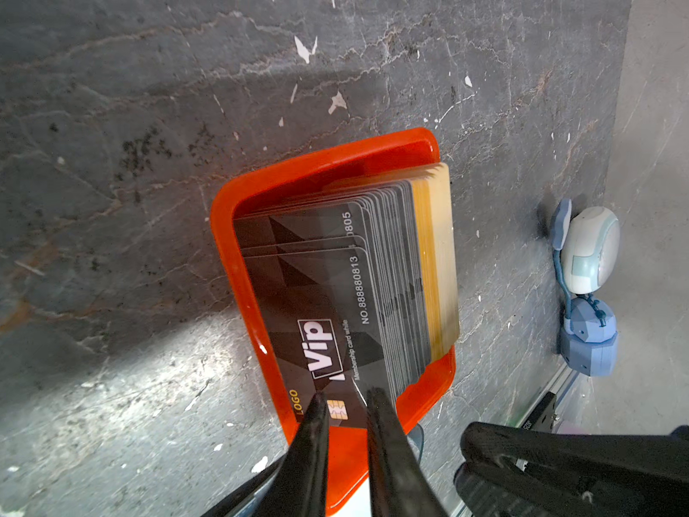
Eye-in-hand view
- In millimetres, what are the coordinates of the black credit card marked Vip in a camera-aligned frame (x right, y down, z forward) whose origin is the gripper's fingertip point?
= (-12, -10, 28)
